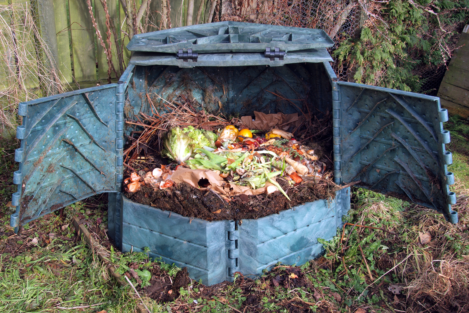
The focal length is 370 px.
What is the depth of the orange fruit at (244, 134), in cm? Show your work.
Edge pixels: (237, 136), (251, 132)
Physical size ≈ 16.6 cm
Apparent size = √((251 - 237)² + (136 - 132)²) = 15 px
Distance = focal length × physical size / apparent size = 370 × 16.6 / 15 = 409.5 cm
